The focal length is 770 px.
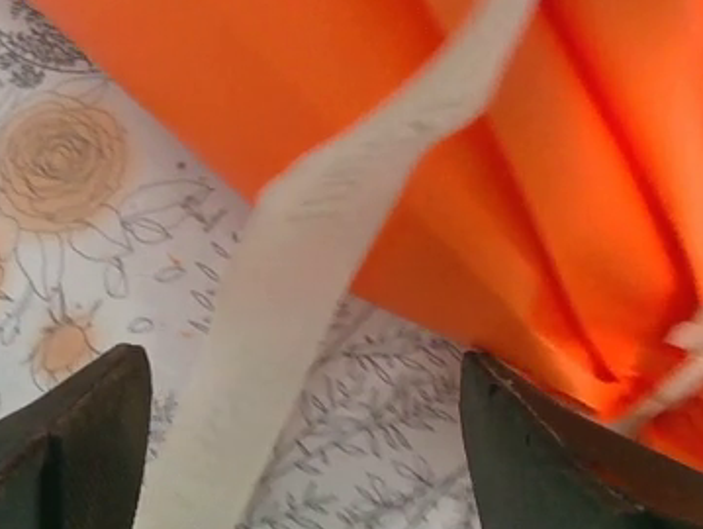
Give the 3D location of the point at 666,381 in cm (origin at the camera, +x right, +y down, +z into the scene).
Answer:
(6.4, 2.4, 16.1)

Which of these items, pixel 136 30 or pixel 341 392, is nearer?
pixel 136 30

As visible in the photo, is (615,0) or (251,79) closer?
(615,0)

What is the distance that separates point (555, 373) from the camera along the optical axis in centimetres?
16.5

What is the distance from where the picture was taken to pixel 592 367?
0.165m

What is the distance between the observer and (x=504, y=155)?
0.497 feet

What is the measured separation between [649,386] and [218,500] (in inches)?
4.06

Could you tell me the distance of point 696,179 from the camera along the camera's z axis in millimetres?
152

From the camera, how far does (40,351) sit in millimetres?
196

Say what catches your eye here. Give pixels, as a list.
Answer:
- ribbon (343, 189)

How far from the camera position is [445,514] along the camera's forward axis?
0.191 meters

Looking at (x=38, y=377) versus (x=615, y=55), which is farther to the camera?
(x=38, y=377)

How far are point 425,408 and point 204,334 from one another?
60 millimetres

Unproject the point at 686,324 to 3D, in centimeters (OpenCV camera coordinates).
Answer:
(6.7, 1.2, 15.9)

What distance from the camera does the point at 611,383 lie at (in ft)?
0.541

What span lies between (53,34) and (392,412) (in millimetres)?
147

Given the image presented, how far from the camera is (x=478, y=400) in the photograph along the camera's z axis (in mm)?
137

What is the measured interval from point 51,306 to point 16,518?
0.419 ft
